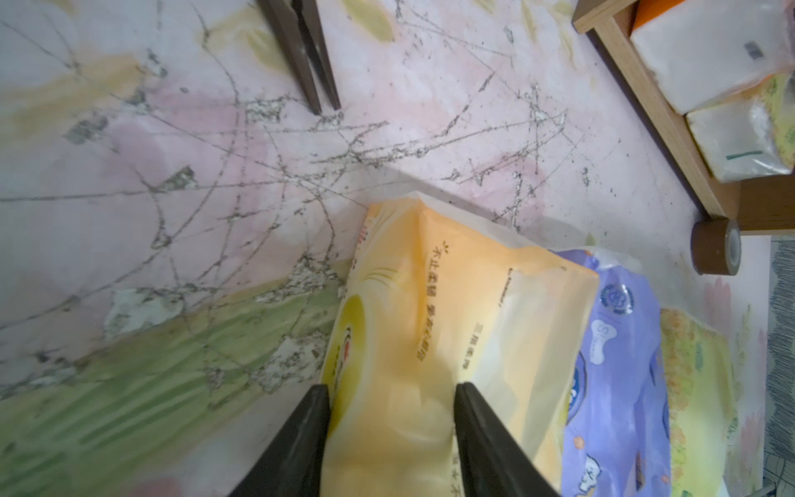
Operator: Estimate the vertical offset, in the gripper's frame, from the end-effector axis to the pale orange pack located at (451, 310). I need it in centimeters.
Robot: 3 cm up
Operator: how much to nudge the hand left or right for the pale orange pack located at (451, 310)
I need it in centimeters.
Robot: 2 cm right
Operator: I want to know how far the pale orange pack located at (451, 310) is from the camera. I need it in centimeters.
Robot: 9 cm
